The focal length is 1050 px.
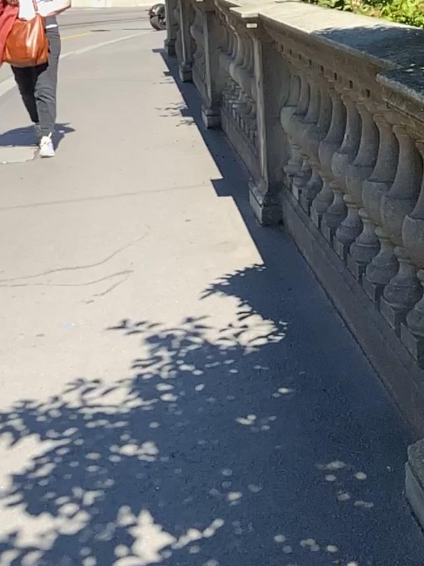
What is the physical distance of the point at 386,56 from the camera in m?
2.61

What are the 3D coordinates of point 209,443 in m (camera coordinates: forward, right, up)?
(3.01, -0.01, -0.45)

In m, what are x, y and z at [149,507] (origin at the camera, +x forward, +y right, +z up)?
(2.70, -0.16, -0.57)

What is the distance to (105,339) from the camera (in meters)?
3.90

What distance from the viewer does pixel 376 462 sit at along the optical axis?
2.82 m

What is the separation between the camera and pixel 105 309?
4.23 metres

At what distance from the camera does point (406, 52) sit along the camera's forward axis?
8.31ft

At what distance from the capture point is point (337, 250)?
154 inches

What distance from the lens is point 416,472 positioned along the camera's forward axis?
244 centimetres

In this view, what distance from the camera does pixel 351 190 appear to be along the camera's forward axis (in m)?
3.68

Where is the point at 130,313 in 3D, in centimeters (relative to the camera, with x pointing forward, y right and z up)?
(414, -32, -12)

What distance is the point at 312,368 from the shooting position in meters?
3.48
